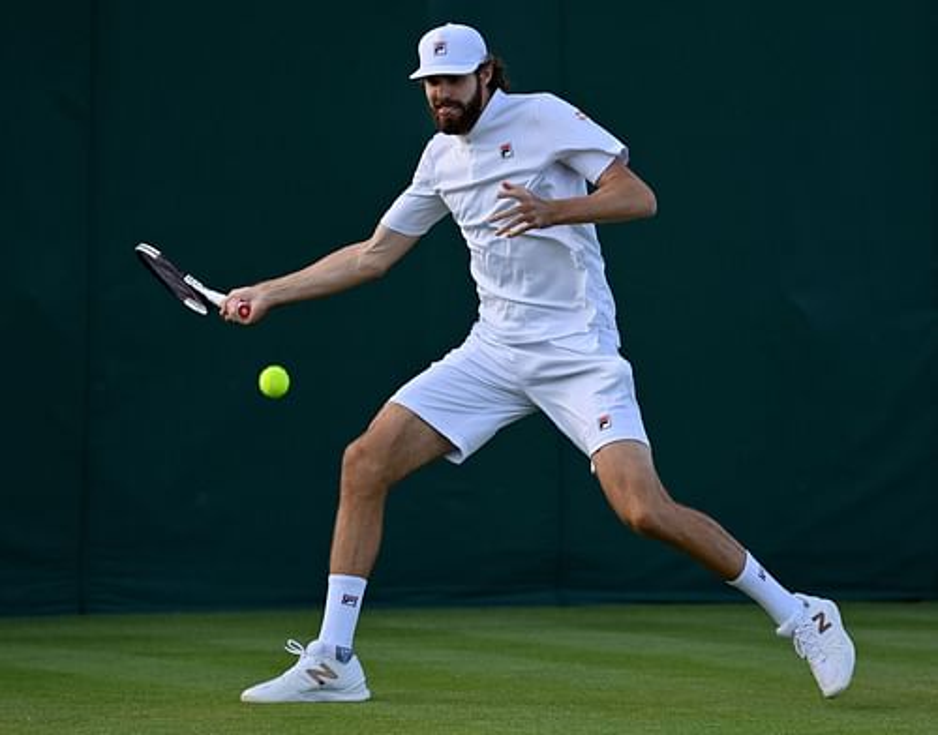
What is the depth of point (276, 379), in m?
13.469
